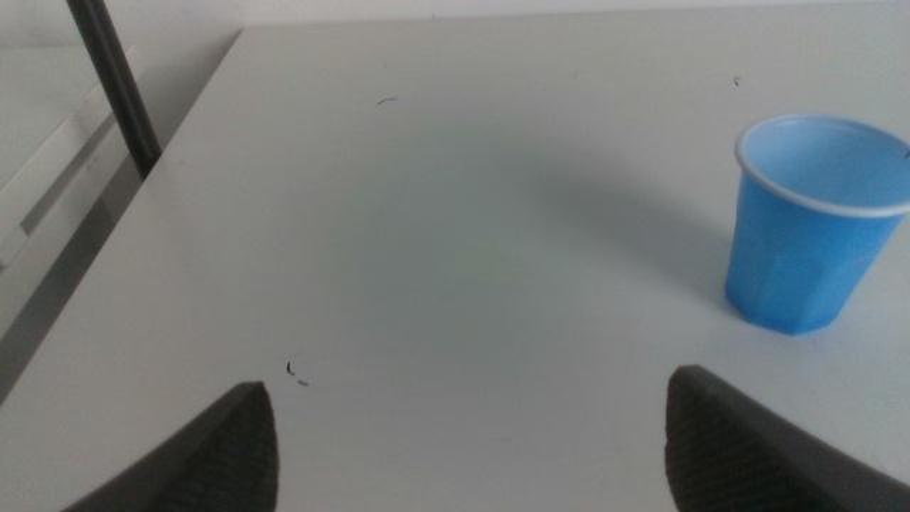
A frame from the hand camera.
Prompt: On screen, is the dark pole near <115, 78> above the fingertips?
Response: Yes.

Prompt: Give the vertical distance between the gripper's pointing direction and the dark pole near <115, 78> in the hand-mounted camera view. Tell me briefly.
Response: 26 mm up.

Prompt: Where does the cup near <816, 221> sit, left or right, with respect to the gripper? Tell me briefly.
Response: Right!

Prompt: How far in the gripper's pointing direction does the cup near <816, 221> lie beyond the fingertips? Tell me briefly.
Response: Close to 127 mm.

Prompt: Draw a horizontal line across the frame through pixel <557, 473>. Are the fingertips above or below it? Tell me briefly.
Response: The fingertips appear above pixel <557, 473> in the frame.

